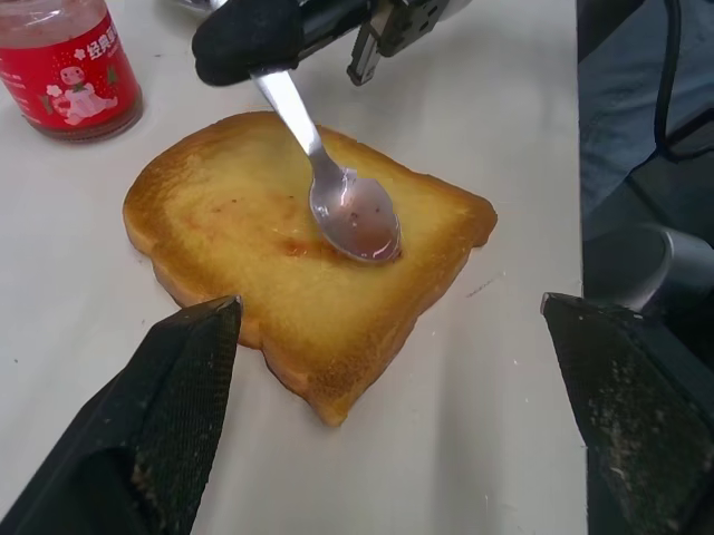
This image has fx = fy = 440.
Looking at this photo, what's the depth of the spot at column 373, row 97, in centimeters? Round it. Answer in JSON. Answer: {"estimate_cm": 26}
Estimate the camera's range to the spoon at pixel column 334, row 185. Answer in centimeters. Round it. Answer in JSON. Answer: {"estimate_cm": 16}
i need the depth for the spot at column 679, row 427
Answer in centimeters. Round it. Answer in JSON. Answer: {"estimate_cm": 6}
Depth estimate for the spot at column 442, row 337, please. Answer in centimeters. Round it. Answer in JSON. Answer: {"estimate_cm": 17}
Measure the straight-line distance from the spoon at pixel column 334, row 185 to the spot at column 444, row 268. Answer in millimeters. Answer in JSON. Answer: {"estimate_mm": 53}
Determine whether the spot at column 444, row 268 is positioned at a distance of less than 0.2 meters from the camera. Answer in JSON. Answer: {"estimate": true}
